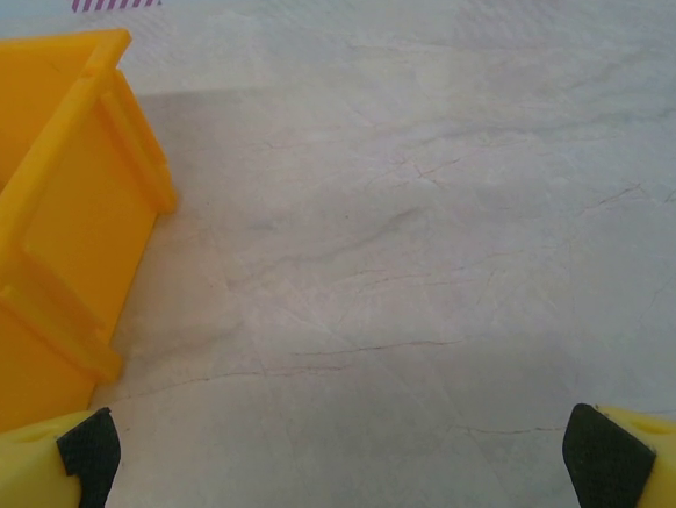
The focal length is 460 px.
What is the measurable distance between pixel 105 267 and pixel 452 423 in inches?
5.65

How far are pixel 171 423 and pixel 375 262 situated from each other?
0.340 feet

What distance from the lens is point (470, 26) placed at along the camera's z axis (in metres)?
0.32

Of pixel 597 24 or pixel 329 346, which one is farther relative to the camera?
pixel 597 24

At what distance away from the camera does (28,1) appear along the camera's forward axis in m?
0.40

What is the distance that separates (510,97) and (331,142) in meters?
0.11

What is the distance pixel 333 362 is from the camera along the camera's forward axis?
174 mm

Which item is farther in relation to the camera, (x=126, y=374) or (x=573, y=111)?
(x=573, y=111)

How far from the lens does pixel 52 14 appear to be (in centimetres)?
40.5

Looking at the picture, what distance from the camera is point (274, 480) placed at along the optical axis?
0.15 meters

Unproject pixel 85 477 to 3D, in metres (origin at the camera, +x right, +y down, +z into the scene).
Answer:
(-0.046, 0.041, 0.081)

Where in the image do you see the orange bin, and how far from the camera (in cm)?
(49,213), 14.4 cm

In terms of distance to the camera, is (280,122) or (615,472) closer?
(615,472)

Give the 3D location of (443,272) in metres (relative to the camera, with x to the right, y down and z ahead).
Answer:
(0.044, 0.008, 0.194)

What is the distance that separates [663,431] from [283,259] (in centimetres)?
15.5

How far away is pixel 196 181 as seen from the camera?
24.6 cm

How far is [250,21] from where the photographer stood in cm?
35.4

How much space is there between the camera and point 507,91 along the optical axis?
0.27 meters
